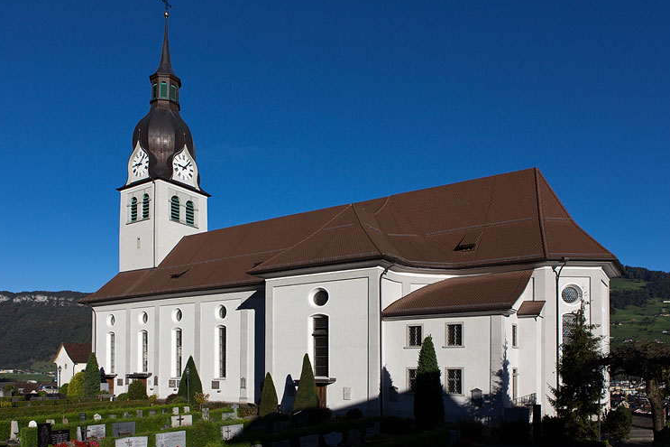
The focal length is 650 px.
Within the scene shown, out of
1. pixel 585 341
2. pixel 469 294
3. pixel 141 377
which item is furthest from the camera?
pixel 141 377

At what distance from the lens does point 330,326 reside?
1175 inches

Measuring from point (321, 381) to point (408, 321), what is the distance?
4.90 m

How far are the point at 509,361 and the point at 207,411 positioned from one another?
1284 centimetres

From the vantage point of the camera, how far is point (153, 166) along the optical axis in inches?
1879

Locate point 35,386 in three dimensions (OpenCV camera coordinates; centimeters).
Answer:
(-2776, 1505, 5973)

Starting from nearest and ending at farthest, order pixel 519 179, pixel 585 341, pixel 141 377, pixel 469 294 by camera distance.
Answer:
pixel 585 341 → pixel 469 294 → pixel 519 179 → pixel 141 377

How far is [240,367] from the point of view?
36346 millimetres

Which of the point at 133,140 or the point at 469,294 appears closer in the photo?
the point at 469,294

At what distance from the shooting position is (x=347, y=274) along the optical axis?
2962 cm

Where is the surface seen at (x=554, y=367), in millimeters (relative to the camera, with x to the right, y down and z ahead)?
(9540, 6284, 28321)

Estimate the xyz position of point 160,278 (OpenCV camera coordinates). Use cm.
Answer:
(-1198, 379, 4439)

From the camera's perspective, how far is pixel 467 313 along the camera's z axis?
27.1 m

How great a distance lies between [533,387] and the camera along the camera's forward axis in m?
27.8

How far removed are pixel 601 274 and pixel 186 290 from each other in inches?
939

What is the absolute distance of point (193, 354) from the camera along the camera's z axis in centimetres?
3956

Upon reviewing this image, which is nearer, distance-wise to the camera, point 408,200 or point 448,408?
point 448,408

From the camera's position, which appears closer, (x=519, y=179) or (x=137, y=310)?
(x=519, y=179)

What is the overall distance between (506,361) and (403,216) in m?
12.4

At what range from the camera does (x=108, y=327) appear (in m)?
46.3

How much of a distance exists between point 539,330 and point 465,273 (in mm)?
4671

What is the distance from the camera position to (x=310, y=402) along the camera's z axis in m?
27.6

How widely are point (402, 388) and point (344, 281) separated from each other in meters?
5.41
